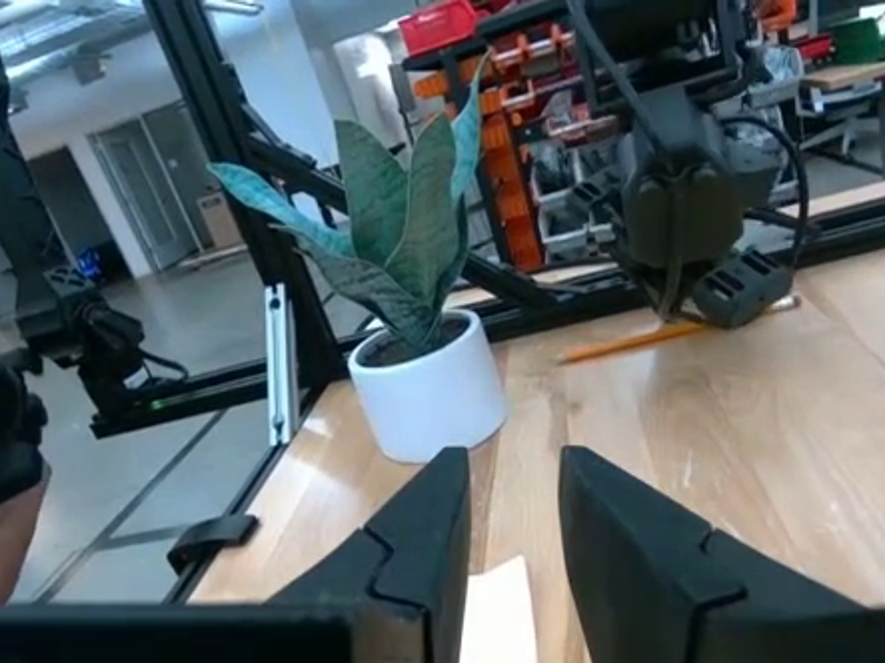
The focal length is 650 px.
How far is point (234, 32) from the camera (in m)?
4.50
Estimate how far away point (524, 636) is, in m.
0.28
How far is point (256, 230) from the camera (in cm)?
56.9
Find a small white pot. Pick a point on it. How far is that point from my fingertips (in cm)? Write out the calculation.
Where the fingertips would meet: at (511, 473), depth ≈ 10.9 cm
Small white pot: at (428, 390), depth ≈ 41.6 cm
Forward = object depth - fingertip depth = 41.6 - 10.9 = 30.7 cm
Right of the fingertips ≈ -2.3 cm
Down from the fingertips ≈ -0.1 cm
Total distance = √(forward² + right² + down²) = √(30.7² + (-2.3)² + (-0.1)²) = 30.8 cm
